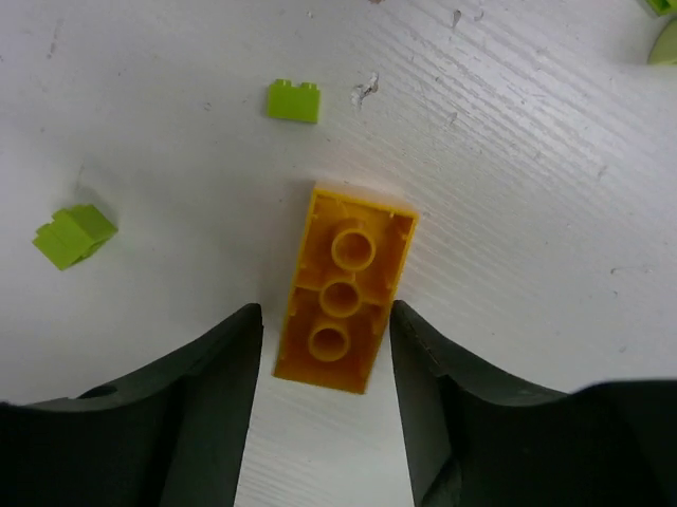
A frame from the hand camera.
Q: What's the range from the camera to the spot at 408,282?
A: 15.2 cm
Q: Could you work out the distance between the spot at 248,235 and the spot at 35,290?
A: 8.3 cm
Q: How far from the camera would you say the spot at 468,311 is?
A: 15.5 cm
Q: Depth to the spot at 248,235, please.
A: 14.6 cm
Q: How much farther than the spot at 318,200 is the spot at 268,361 from the camera?
A: 3.0 cm
Q: Let me check the distance from the spot at 84,467 to the spot at 318,200.
A: 9.5 cm
